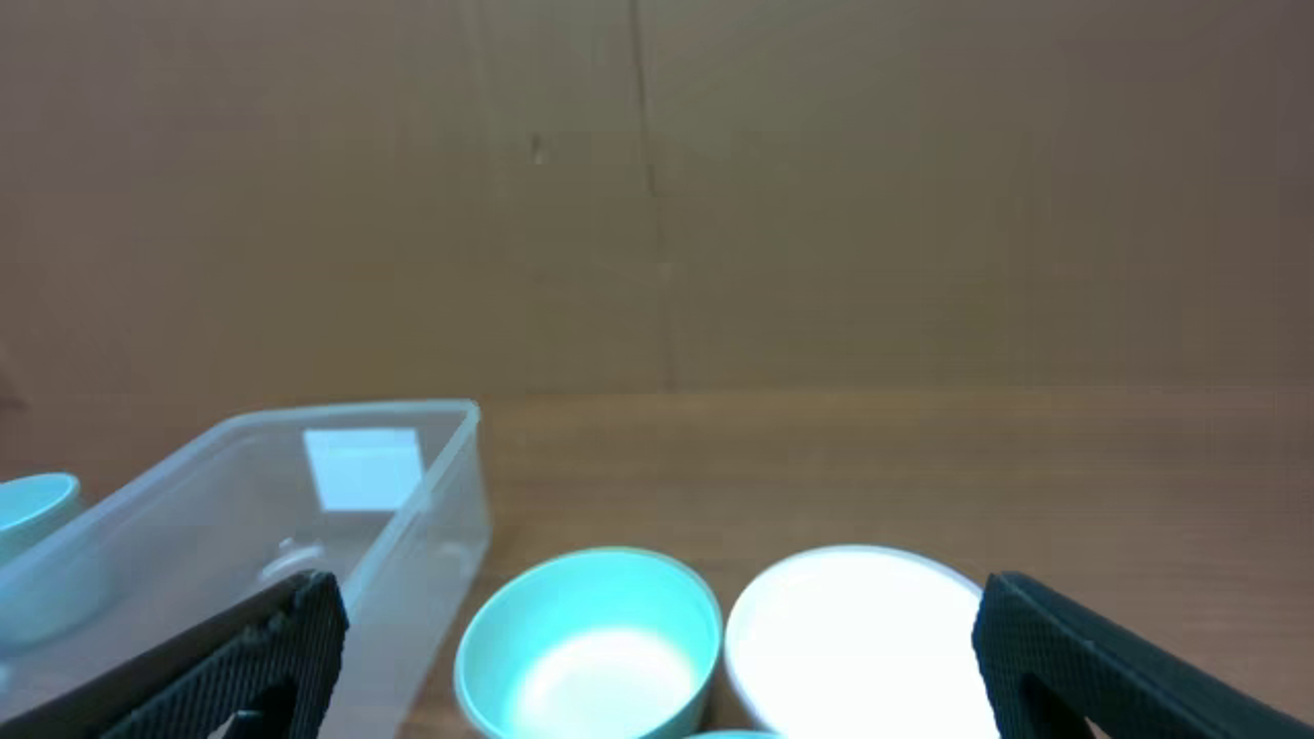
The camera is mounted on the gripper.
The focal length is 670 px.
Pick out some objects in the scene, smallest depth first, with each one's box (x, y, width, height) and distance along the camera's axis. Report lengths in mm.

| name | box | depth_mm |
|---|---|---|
| white plate | [725, 546, 273, 193] | 342 |
| turquoise bowl | [454, 548, 269, 191] | 360 |
| clear plastic bin | [0, 400, 491, 337] | 457 |

